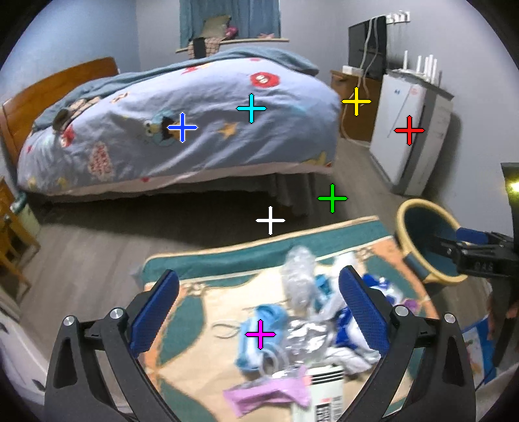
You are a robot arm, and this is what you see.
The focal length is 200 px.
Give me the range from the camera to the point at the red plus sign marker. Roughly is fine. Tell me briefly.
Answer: Close to 64 centimeters.
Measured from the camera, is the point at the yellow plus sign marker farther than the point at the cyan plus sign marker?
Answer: Yes.
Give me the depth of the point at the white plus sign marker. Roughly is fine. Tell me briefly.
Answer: About 75 centimeters.
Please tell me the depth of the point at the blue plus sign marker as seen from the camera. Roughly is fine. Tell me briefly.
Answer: 49 centimeters.
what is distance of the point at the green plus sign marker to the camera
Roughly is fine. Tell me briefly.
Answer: 83 centimeters from the camera.
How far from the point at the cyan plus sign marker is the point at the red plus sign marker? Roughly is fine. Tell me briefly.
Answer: Just about 72 centimeters.
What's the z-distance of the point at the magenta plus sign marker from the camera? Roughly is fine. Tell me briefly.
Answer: Somewhere near 23 centimeters.
